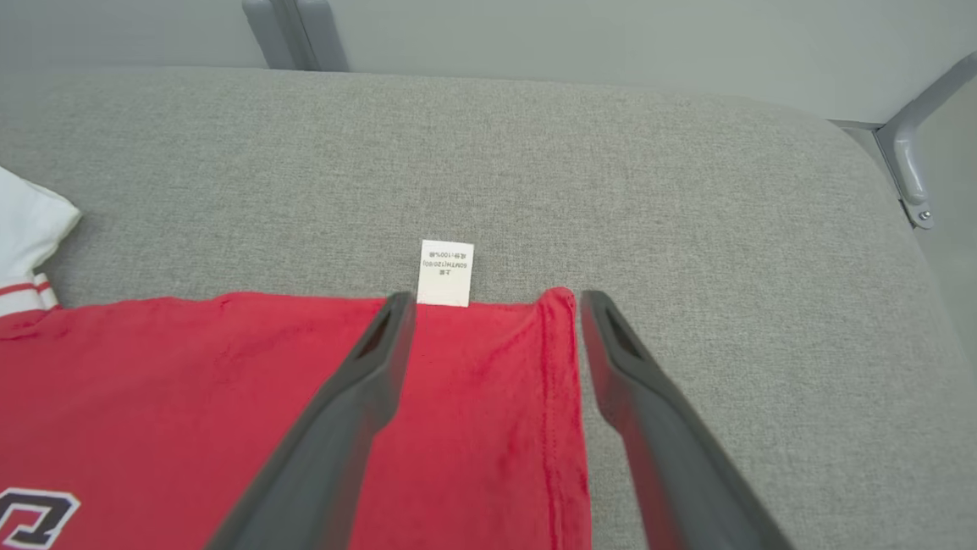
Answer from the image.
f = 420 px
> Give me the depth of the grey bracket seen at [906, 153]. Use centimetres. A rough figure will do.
67 cm
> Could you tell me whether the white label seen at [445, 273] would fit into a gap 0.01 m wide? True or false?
False
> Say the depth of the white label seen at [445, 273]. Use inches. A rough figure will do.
8 in
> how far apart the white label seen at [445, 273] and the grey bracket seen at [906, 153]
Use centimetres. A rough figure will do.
89 cm
